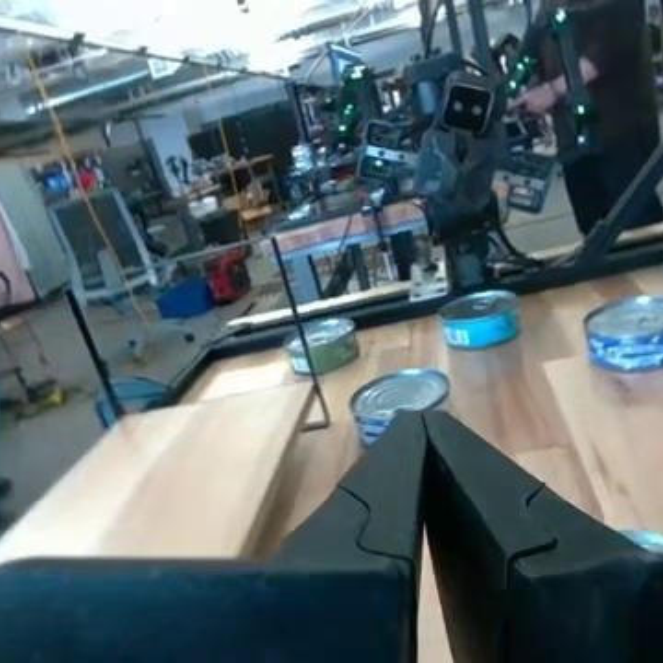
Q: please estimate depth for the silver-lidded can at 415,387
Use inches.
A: 20.3
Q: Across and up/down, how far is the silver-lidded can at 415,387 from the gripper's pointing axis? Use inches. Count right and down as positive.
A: (1.0, 6.4)
